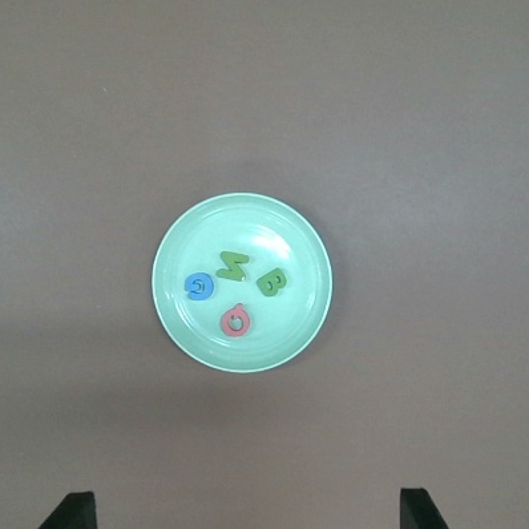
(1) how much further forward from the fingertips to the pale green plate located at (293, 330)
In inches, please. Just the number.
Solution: 16.7
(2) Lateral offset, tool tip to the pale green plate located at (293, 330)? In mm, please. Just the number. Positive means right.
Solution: 27
